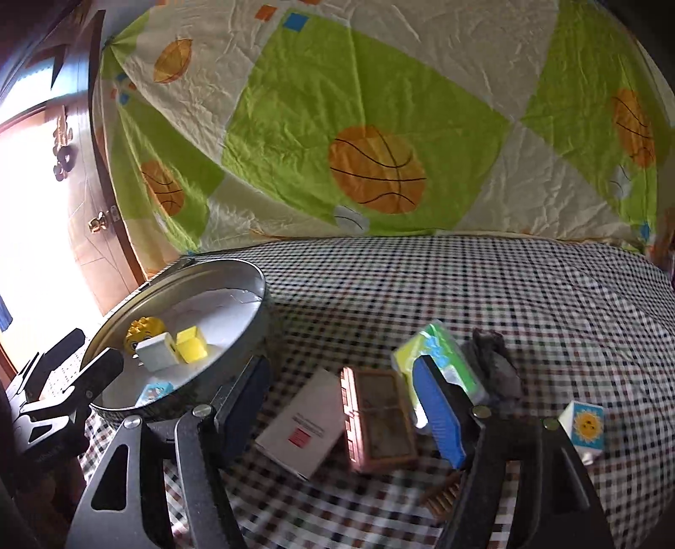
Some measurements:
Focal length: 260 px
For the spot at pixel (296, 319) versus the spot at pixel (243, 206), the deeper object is the spot at pixel (243, 206).
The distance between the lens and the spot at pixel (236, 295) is 35.4 cm.
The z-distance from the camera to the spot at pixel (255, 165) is 43.2 cm.
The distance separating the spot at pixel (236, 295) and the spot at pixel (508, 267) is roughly 39.5 cm.
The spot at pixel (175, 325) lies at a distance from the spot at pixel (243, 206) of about 29.4 cm.
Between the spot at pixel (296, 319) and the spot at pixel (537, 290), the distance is 30.9 cm.
